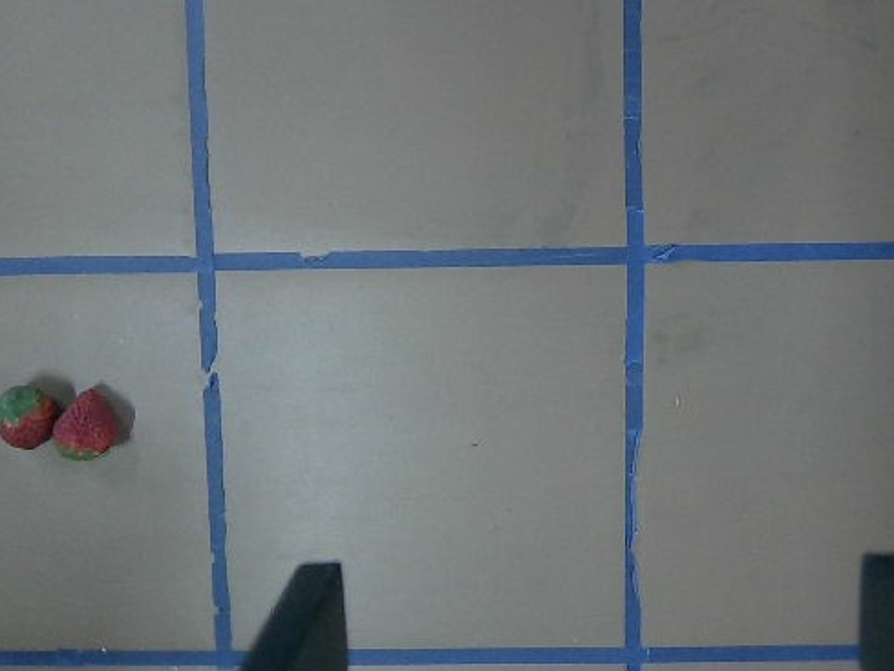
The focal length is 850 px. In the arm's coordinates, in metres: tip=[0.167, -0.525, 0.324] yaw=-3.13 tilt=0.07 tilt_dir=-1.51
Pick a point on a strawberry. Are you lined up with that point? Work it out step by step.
Strawberry: at (85, 430)
Going straight down, the gripper lands at: (563, 355)
Offset right in the picture ≈ -0.263 m
Offset up in the picture ≈ -0.033 m
Picture right, in the arm's axes = (cos(yaw), sin(yaw)) = (cos(-3.13), sin(-3.13)) = (-1.000, -0.012)
Picture up, in the arm's axes = (-sin(yaw), cos(yaw)) = (0.012, -1.000)
Move = offset right × picture right + offset up × picture up = -0.263 × (-1.000, -0.012) + (-0.033) × (0.012, -1.000) = (0.263, 0.036) m
New position = tip + move = (0.167, -0.525) + (0.263, 0.036) = (0.430, -0.489) m
Distance to move = √(0.263² + 0.036²) = 0.265 m
Lined up (within 0.02 m)? 0.265 ≥ 0.02, so no
